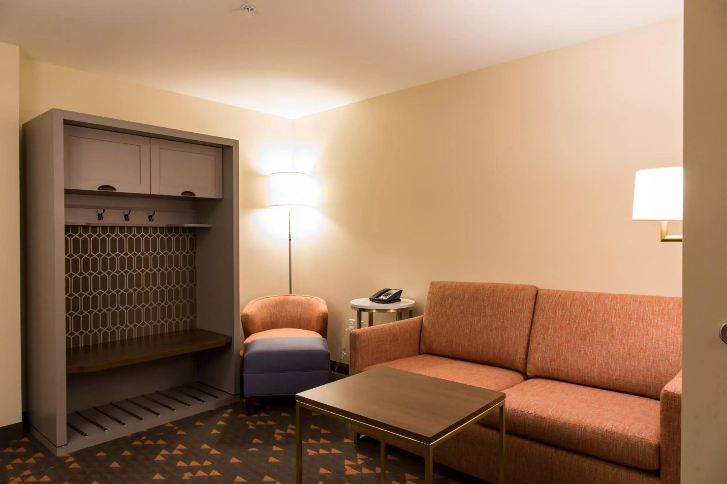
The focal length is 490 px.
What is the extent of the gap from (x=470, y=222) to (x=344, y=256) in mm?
1312

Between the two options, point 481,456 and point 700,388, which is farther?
point 481,456

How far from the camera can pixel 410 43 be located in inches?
119

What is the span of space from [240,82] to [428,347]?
2442 mm

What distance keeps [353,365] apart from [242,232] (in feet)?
6.53

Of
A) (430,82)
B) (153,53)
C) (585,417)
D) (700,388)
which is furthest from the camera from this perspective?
(430,82)

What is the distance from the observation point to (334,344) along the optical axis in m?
4.52

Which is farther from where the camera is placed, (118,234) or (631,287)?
(118,234)

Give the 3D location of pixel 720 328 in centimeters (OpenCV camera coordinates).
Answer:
(87, 21, 119)

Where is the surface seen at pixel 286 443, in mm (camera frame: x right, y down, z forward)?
(-476, 1250, 3006)

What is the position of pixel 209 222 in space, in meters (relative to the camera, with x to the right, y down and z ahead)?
(-1.26, -0.16, 4.00)

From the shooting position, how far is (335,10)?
2.58 m

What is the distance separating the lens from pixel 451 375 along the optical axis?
110 inches

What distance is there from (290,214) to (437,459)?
2828 millimetres

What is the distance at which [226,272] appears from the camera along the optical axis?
3.81 m

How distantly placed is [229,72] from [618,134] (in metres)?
2.64

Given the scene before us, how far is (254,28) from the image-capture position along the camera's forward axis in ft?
9.21

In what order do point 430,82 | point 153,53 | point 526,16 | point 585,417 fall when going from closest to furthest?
point 585,417, point 526,16, point 153,53, point 430,82

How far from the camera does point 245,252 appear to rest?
14.8ft

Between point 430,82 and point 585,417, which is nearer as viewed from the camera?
point 585,417

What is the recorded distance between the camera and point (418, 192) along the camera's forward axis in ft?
12.7

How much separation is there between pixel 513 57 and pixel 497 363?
2.02 m

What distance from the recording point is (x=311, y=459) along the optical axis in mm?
2775
